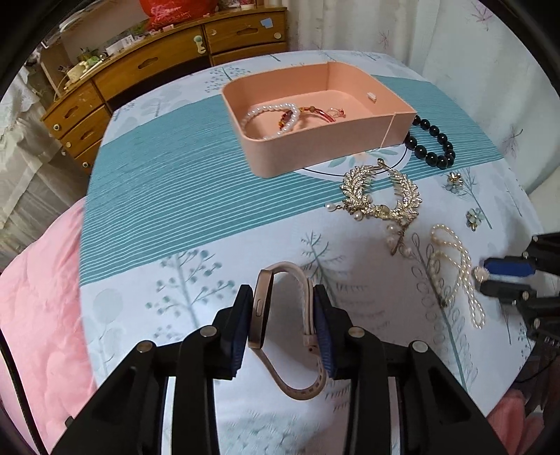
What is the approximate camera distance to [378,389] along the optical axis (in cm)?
4.8

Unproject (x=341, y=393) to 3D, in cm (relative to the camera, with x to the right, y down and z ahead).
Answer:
(4.4, 11.0, 11.8)

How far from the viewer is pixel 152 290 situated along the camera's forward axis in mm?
152

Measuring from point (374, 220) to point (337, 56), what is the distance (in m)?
0.394

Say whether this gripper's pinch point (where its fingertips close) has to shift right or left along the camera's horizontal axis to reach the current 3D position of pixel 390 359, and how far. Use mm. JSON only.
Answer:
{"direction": "right", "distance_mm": 43}

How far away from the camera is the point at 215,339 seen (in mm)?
75

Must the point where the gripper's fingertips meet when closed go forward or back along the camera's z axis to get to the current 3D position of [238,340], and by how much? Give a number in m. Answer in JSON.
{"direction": "back", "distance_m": 0.049}

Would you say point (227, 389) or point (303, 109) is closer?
point (227, 389)

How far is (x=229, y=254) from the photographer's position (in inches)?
6.38

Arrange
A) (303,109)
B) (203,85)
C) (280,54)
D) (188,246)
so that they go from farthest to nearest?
(280,54), (203,85), (303,109), (188,246)

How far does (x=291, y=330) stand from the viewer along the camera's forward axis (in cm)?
13.9

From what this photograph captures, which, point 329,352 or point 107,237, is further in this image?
point 107,237

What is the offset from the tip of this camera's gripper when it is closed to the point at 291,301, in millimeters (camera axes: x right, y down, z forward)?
(9, 10, 16)

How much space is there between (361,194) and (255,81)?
0.593 feet

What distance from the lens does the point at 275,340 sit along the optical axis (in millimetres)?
136

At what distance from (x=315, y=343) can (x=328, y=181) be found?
13.4 centimetres

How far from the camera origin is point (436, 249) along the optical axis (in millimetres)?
155

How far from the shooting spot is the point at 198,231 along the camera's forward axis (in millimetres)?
171

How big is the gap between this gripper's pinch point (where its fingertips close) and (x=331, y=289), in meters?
0.042

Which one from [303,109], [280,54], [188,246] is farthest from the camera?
[280,54]

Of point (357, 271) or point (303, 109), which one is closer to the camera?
point (357, 271)

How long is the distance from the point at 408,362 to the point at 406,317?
0.294 feet

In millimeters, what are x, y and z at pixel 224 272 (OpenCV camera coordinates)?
(-41, 26, 157)

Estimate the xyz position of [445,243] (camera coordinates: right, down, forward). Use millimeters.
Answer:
(154, 5, 155)

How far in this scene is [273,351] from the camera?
0.437 ft

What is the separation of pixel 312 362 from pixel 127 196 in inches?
9.47

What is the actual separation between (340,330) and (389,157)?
0.192 metres
